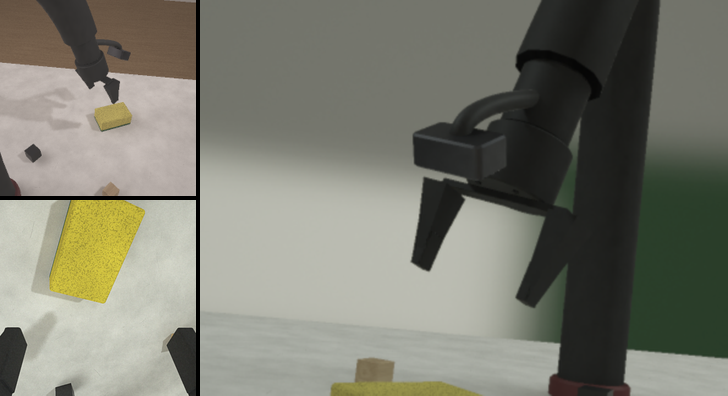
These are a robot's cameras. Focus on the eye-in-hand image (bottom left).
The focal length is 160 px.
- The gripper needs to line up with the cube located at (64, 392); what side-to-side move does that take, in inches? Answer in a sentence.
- The horizontal offset in the image from the tool tip to the cube located at (64, 392) is 1.4 in left.
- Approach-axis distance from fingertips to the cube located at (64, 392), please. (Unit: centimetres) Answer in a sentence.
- The cube located at (64, 392) lies ahead of the gripper tips, along the gripper axis, by 4.0 cm.
